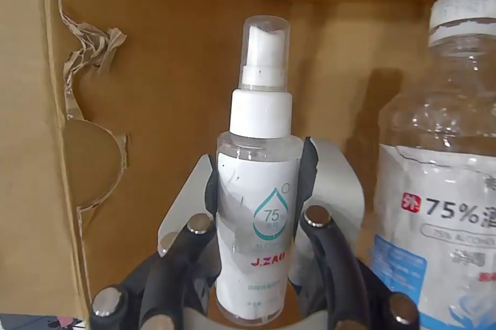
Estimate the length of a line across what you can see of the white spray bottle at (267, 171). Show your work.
True size ≈ 3.4 cm
Endpoints: (217, 166), (297, 174)
Size in the image = √((297 - 217)² + (174 - 166)²) = 80 px
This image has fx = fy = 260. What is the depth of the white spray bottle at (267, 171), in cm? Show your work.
Depth = focal length × true size / size in the image = 260 × 3.4 / 80 = 11.1 cm
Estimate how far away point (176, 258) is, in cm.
7.6
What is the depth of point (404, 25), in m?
0.14
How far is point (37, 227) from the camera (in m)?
0.14
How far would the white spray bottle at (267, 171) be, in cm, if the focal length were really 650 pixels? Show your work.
Depth = focal length × true size / size in the image = 650 × 3.4 / 80 = 27.6 cm
